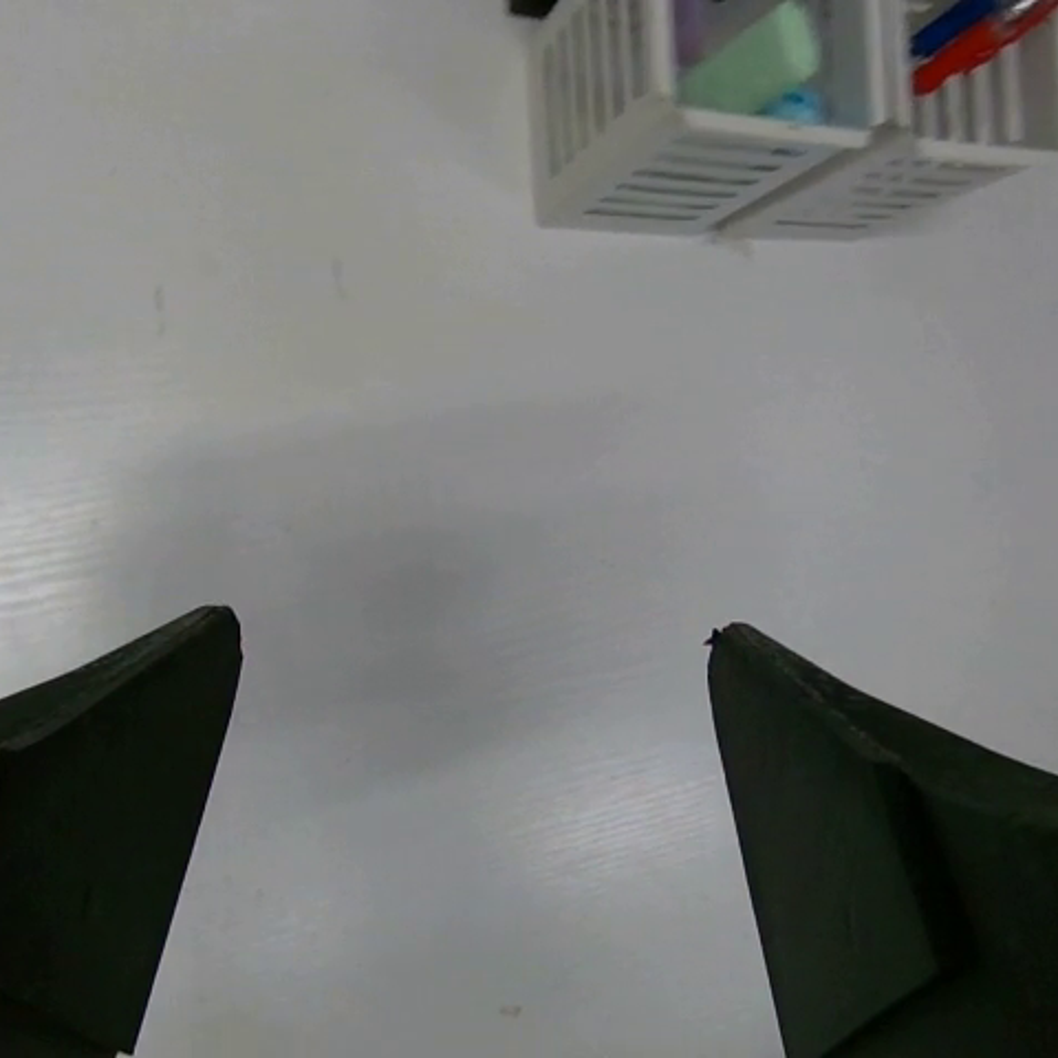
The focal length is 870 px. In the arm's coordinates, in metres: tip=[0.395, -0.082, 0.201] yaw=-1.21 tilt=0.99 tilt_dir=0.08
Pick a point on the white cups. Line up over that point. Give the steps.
White cups: at (682, 166)
Going straight down, the gripper lands at: (302, 606)
Gap right in the image ≈ 0.111 m
Gap up in the image ≈ 0.150 m
Image right, in the arm's axes = (cos(yaw), sin(yaw)) = (cos(-1.21), sin(-1.21)) = (0.353, -0.936)
Image up, in the arm's axes = (-sin(yaw), cos(yaw)) = (0.936, 0.353)
Move = gap right × image right + gap up × image up = 0.111 × (0.353, -0.936) + 0.150 × (0.936, 0.353) = (0.180, -0.051) m
Target = tip + move = (0.395, -0.082) + (0.180, -0.051) = (0.575, -0.133) m
Length of the move = √(0.180² + (-0.051)²) = 0.187 m
Lined up to begin with (within 0.02 m)? 0.187 ≥ 0.02, so no
